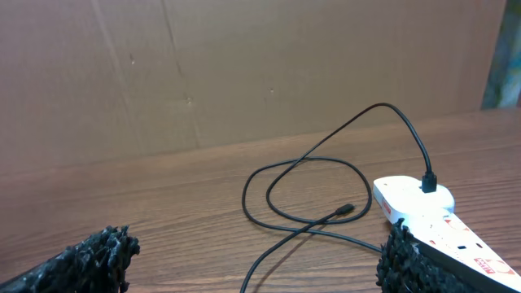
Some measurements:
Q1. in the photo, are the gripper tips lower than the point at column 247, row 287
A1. no

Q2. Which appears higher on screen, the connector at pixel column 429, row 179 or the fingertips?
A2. the connector at pixel column 429, row 179

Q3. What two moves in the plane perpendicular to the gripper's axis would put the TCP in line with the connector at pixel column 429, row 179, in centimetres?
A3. right 18.2 centimetres; down 7.9 centimetres

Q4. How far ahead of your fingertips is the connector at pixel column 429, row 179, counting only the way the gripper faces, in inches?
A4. around 6.7 inches

